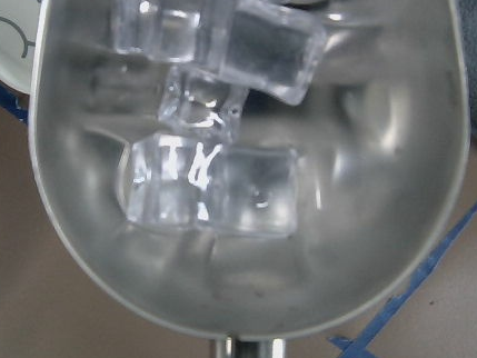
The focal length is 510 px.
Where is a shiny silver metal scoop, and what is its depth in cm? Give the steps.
Position in the image: (378, 131)
Endpoints: (30, 124), (467, 124)
Size in pixels = 467 - 30 = 437 px
True size ≈ 12.2 cm
Distance = focal length * true size / size in pixels = 510 * 12.2 / 437 = 14.2 cm
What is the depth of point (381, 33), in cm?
16.0
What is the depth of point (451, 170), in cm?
14.4
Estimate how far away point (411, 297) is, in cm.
34.1
